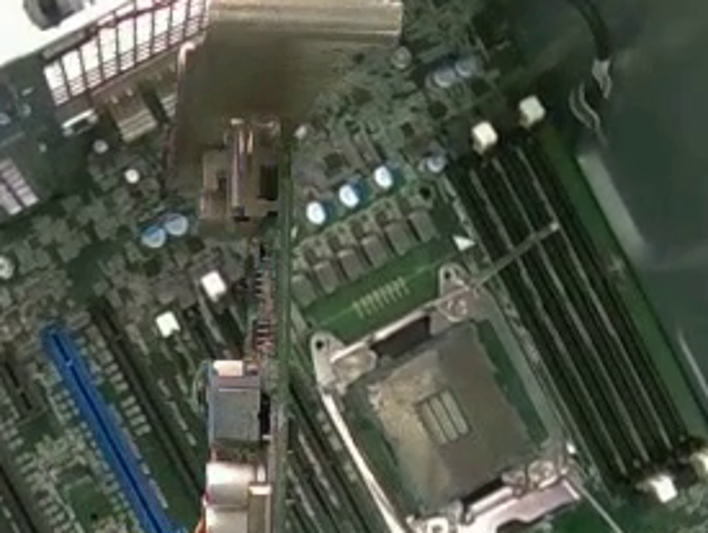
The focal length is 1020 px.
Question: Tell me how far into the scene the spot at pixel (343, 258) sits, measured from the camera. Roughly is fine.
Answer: 0.39 m.

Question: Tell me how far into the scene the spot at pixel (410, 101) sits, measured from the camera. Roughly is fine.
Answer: 0.40 m.

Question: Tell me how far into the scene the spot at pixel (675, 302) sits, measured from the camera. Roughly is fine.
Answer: 0.40 m.

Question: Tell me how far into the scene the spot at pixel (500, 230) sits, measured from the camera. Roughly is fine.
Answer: 0.40 m.

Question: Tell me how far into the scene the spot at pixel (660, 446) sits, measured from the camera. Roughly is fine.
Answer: 0.41 m.

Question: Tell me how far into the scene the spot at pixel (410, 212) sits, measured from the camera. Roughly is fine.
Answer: 0.40 m.

